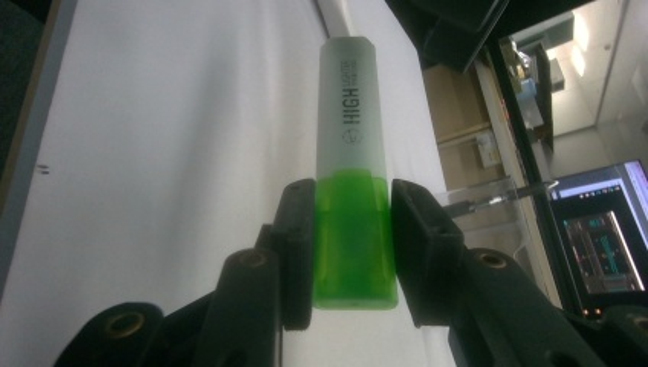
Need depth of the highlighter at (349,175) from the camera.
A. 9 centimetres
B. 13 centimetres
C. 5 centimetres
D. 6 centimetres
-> A. 9 centimetres
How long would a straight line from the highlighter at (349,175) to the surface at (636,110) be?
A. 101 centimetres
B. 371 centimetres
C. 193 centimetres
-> B. 371 centimetres
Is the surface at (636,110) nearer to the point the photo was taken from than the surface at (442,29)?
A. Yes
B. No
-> B. No
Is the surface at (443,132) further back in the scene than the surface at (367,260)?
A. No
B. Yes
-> B. Yes
